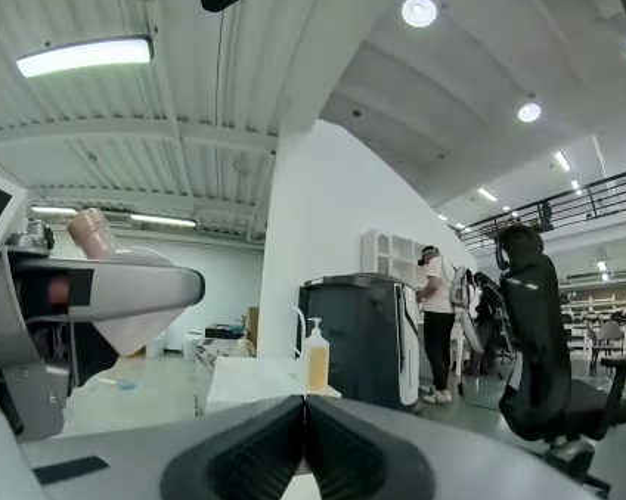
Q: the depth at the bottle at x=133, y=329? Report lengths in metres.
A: I'd say 0.11m.
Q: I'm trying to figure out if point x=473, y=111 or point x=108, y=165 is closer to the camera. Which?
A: Point x=108, y=165 is closest.
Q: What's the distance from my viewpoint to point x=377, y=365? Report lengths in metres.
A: It's 1.09m away.
